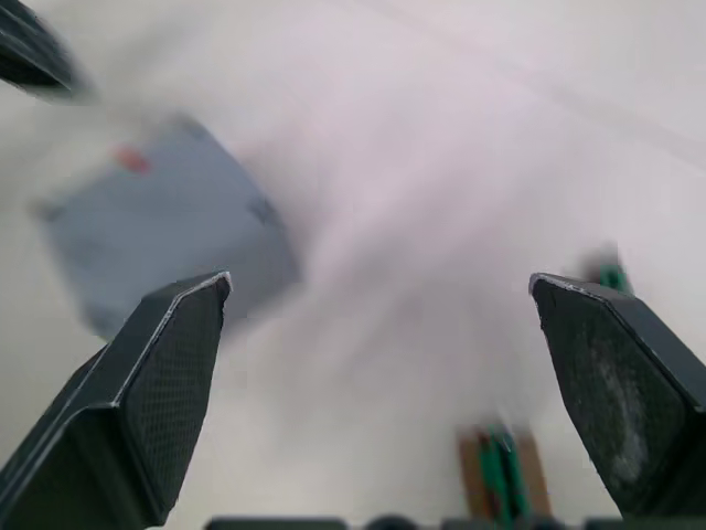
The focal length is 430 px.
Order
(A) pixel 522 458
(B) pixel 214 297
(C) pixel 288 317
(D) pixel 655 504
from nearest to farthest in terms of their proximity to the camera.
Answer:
(D) pixel 655 504 < (B) pixel 214 297 < (A) pixel 522 458 < (C) pixel 288 317

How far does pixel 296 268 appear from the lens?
0.200 metres

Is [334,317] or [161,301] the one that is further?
[334,317]

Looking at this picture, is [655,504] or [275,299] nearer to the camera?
[655,504]

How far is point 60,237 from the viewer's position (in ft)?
0.545

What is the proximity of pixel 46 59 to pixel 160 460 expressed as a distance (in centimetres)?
18.7

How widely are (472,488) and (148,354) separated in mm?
128

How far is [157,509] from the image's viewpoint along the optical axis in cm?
6.5

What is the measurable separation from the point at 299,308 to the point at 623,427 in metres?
0.142

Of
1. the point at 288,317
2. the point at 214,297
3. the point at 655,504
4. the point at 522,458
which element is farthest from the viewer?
the point at 288,317

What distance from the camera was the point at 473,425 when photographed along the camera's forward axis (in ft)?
0.511

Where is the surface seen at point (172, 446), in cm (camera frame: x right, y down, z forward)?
(-2.9, 3.1, 7.0)

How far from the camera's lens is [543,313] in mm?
99

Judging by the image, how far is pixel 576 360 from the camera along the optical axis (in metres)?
0.082

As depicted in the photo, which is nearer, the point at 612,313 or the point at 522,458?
the point at 612,313

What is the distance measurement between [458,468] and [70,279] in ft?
0.515

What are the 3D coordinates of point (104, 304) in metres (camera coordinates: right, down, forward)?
(-0.087, 0.016, 0.150)

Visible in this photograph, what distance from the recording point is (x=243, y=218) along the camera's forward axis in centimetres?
16.0

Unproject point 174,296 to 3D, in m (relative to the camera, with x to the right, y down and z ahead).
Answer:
(-0.032, 0.007, 0.077)

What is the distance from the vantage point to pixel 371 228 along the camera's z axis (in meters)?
0.210

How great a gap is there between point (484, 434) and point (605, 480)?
0.085 metres

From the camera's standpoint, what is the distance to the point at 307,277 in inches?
7.90
